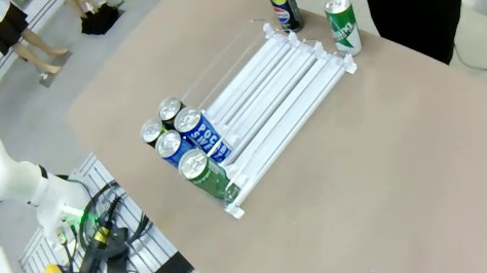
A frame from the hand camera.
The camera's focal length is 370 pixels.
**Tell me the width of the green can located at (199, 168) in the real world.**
About 4.7 cm across.

